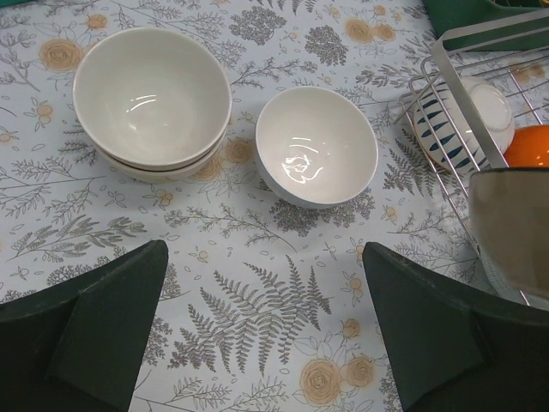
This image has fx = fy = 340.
- what's the forward distance to the orange bowl located at (528, 149) from the fingertips along the approach axis
- about 0.207 metres
- what's the forward distance to the white bowl located at (315, 141) from the fingertips along the approach axis
- about 0.197 metres
- Does the end effector need a leftward or rightward shift to align with the white bowl located at (315, 141)?
- right
